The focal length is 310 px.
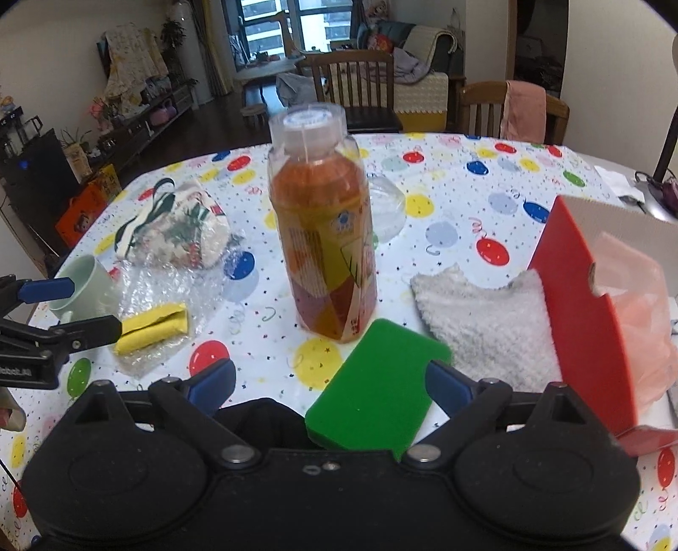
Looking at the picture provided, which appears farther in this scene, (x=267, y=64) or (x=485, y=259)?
(x=267, y=64)

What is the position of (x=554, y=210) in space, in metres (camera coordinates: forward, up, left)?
(0.226, 0.070, -0.197)

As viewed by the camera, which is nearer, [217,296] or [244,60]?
[217,296]

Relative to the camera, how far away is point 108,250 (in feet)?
1.393

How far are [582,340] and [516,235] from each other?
209 millimetres

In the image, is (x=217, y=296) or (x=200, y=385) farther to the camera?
(x=217, y=296)

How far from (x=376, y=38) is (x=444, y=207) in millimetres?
3432

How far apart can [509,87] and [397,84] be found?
0.953 metres

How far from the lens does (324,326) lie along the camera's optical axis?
0.873 ft

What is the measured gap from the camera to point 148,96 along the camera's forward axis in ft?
9.028

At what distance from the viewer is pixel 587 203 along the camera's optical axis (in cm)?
21.4

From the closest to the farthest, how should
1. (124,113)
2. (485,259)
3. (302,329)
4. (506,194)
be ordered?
(302,329) < (485,259) < (506,194) < (124,113)

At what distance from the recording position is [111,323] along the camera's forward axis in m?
0.170

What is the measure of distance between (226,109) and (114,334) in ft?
13.246

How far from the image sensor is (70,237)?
162.7 centimetres

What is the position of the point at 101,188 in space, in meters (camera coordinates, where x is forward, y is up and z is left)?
(1.916, 0.790, 1.828)

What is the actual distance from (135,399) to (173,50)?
15.763 ft

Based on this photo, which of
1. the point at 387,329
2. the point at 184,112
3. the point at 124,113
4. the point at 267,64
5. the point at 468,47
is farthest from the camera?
the point at 184,112

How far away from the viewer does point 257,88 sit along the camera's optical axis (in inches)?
121.45

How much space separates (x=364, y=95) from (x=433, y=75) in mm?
446

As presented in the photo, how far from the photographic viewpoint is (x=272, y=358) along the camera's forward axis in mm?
276

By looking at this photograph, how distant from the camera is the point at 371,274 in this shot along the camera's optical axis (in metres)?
0.247

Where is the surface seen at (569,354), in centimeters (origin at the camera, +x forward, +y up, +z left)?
(18.4, -5.0, -17.7)
